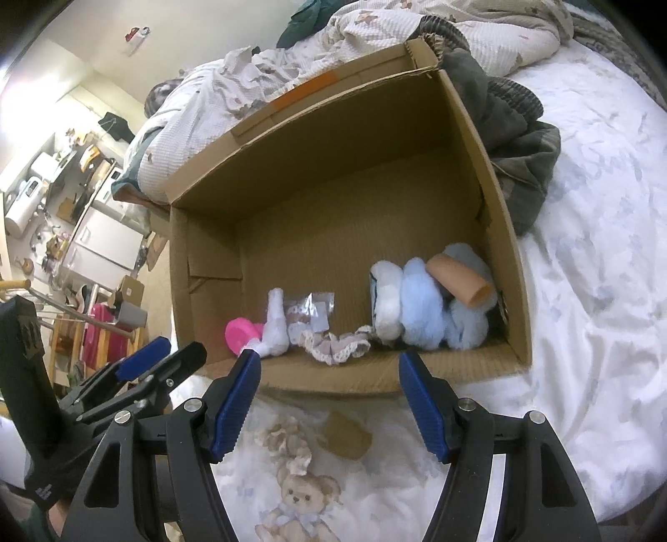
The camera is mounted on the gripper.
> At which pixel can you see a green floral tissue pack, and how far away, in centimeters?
no green floral tissue pack in this image
